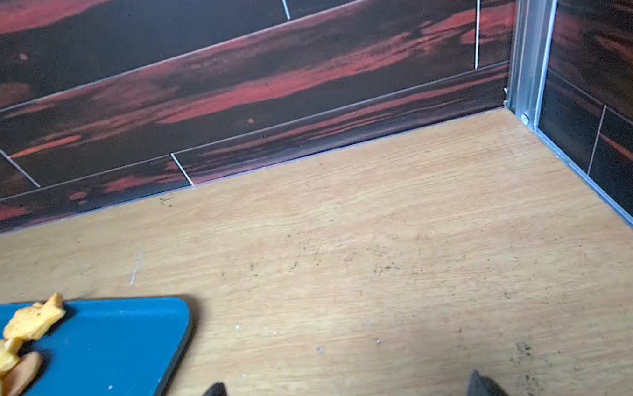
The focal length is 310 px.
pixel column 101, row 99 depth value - 463 millimeters
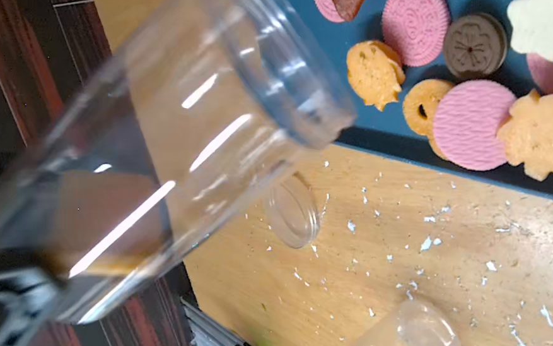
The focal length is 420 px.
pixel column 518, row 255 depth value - 239 millimeters
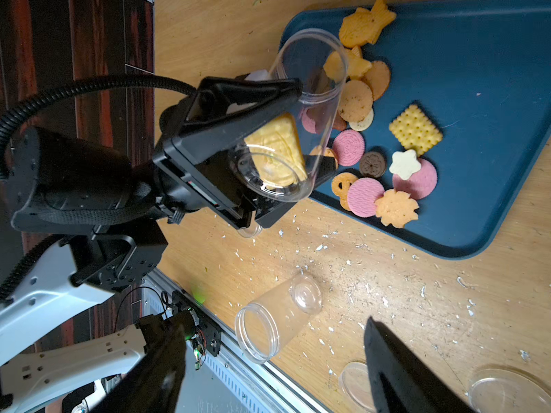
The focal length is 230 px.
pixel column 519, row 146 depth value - 205 millimeters
